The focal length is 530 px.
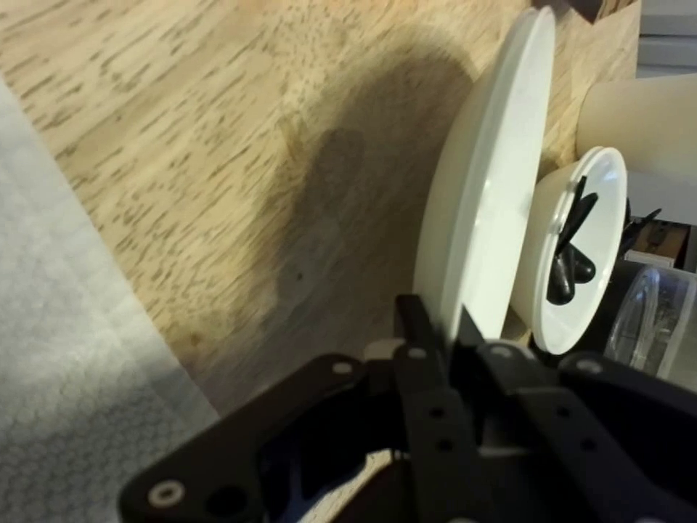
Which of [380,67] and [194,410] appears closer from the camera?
[194,410]

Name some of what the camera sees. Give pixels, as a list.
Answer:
- plate (504, 195)

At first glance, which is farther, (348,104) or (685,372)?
(685,372)

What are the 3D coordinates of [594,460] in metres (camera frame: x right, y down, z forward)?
(0.039, 0.031, 0.085)

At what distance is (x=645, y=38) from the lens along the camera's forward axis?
1203 mm

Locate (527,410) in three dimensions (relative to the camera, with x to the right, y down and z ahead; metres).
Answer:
(0.033, 0.027, 0.099)

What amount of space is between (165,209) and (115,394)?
52 millimetres

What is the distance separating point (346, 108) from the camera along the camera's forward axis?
0.632 feet

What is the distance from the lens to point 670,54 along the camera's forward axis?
1.196 metres

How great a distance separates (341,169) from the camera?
0.199m

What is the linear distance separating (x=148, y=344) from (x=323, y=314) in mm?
79

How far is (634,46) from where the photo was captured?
0.459 m

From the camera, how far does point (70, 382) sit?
131mm

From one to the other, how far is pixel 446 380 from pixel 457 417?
0.018 m

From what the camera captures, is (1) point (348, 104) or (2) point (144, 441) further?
(1) point (348, 104)

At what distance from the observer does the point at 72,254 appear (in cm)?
12.4

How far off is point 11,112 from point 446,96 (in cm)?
18.5

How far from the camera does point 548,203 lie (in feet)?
0.983
